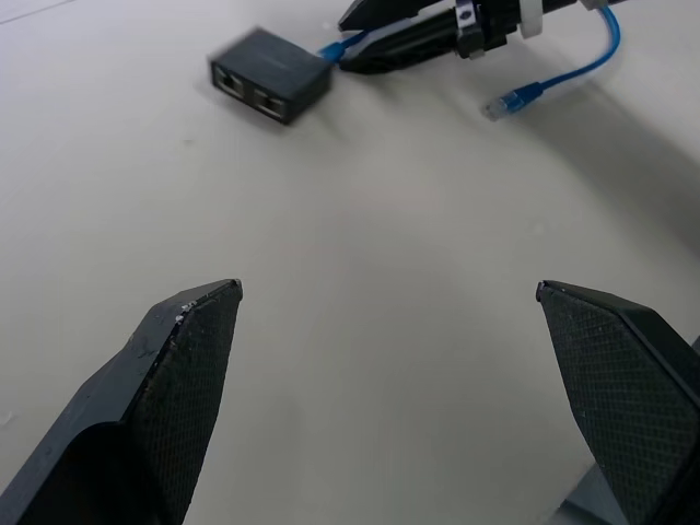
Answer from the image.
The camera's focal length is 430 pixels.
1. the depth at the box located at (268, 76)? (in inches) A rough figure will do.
Estimated at 9in.
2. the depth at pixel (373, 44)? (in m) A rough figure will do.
It's 0.24m away.
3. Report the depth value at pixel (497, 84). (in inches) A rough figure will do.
10in from the camera.
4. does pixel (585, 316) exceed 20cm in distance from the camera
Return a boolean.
False
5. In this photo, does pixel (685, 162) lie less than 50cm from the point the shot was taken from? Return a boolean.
True
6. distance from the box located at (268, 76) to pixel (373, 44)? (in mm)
That's roughly 66mm.
